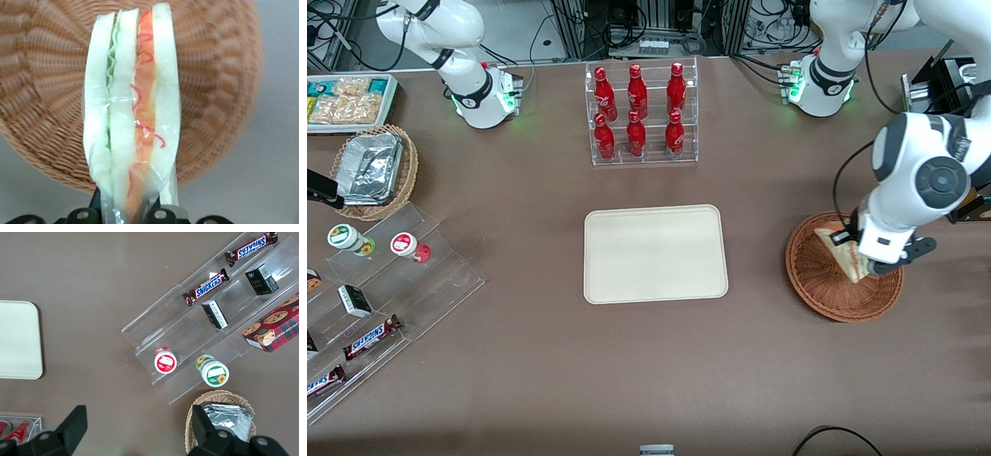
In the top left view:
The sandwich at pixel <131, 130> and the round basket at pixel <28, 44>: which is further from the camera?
The round basket

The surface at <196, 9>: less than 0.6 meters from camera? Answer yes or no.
Yes

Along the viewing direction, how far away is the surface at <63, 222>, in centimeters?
Approximately 12.3 centimeters

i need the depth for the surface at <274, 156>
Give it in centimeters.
Approximately 36.1 centimeters

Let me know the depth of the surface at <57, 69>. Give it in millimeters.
Approximately 349 millimeters

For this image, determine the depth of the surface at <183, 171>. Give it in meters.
Approximately 0.319 meters

